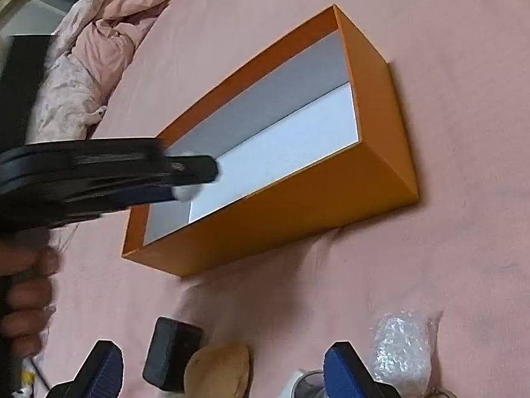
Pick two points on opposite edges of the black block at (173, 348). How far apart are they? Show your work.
Actual span ~ 5.9 cm
Edges: (162, 391), (181, 321)
Span in pixels = sqrt((181 - 162)**2 + (391 - 321)**2) = 73 px
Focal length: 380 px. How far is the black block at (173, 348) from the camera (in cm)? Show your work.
Depth = focal length * actual span / span in pixels = 380 * 5.9 / 73 = 30.7 cm
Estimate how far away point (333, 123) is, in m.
0.26
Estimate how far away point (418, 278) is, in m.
0.17
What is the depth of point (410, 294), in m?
0.17
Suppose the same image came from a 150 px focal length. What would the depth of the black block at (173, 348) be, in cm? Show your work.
Depth = focal length * actual span / span in pixels = 150 * 5.9 / 73 = 12.1 cm
